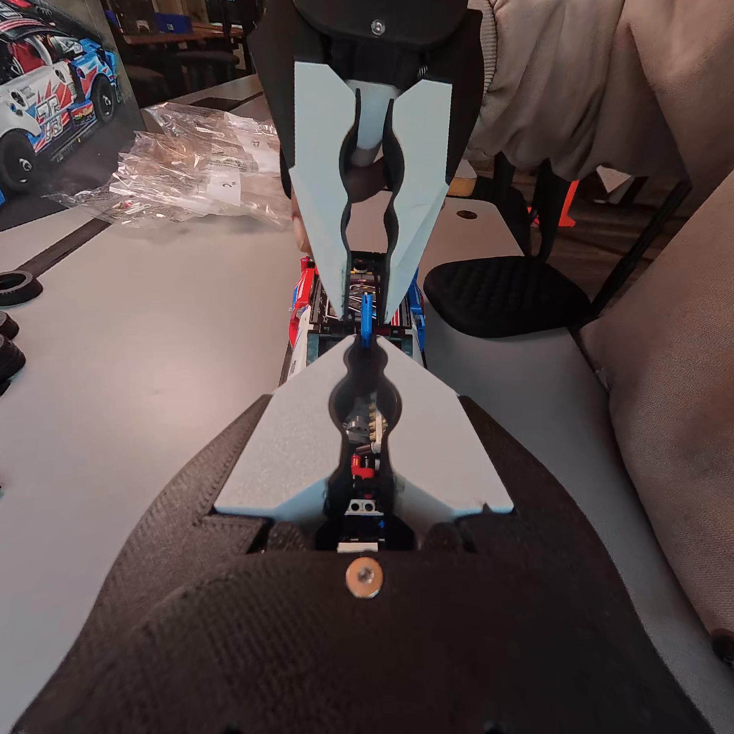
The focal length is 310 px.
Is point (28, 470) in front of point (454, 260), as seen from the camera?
Yes.

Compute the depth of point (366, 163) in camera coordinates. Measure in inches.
6.8

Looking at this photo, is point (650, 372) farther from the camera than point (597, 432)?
No.

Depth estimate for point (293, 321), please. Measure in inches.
10.0

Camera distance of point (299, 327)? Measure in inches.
9.3

